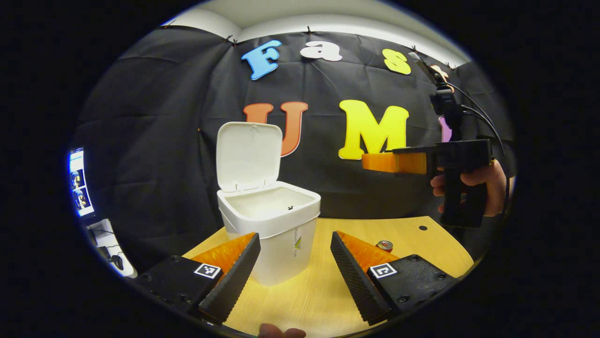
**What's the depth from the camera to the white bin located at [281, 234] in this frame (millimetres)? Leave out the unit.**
250

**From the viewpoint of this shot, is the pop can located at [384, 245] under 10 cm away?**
No.

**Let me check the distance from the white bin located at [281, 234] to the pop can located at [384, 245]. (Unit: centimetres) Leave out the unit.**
32

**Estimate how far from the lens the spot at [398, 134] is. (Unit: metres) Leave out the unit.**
0.56

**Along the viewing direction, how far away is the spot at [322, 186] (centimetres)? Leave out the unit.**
66

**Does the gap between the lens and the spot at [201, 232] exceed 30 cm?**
Yes.

